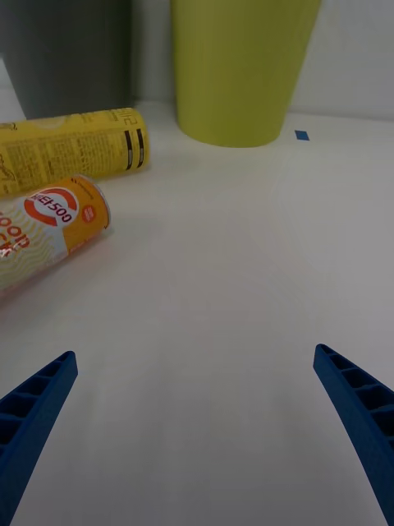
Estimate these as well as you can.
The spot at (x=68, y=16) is 13.2 cm above the table.
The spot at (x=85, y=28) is 12.1 cm above the table.
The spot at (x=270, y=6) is 15.6 cm above the table.
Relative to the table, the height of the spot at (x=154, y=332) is 0.0 cm.
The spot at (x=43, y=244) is 3.5 cm above the table.
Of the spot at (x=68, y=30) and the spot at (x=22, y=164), the spot at (x=22, y=164) is lower.
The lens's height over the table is 18.2 cm.
